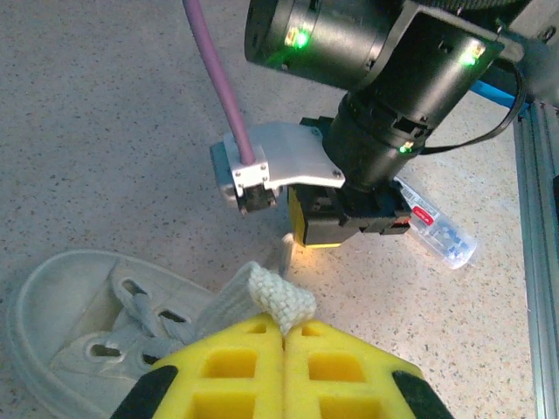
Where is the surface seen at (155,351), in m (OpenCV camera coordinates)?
(-0.065, 0.075, 0.177)

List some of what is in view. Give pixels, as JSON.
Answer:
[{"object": "lace", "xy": [278, 299]}]

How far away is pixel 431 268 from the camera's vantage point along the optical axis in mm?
334

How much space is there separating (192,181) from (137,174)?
0.050 metres

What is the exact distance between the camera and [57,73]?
364 millimetres

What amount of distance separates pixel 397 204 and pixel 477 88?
0.540 m

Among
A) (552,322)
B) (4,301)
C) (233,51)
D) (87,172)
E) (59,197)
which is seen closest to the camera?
(4,301)

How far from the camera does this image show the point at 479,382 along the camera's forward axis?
27.7 cm

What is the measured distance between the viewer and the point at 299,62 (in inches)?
6.10

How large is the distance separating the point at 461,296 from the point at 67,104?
1.424 ft

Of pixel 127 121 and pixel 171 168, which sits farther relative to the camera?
pixel 127 121

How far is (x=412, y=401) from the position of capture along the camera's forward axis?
0.181 ft

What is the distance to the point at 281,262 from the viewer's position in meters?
0.298

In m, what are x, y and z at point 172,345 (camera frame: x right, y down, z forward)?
(-0.055, 0.070, 0.175)

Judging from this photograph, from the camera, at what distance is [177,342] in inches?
6.90

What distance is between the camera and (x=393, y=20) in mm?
150

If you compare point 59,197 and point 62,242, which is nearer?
point 62,242
